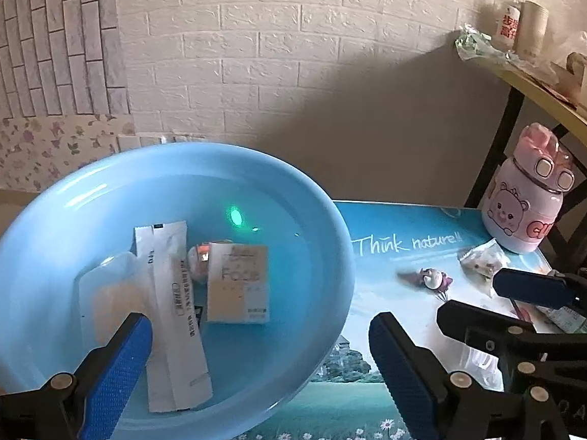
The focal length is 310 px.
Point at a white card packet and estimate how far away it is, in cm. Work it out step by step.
Position in the image: (238, 283)
Opposite edges: (237, 323), (239, 244)
Size in pixels = sqrt((239 - 237)**2 + (323 - 244)**2) = 79 px
Real size ~ 6.0 cm
Depth = focal length * real size / size in pixels = 310 * 6.0 / 79 = 23.5 cm
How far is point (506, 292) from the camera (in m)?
0.149
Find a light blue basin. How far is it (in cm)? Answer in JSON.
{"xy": [58, 242], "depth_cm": 22.5}
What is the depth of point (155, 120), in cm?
86.3
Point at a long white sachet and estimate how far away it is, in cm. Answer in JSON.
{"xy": [174, 313], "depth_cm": 23.5}
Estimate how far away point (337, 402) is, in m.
0.195
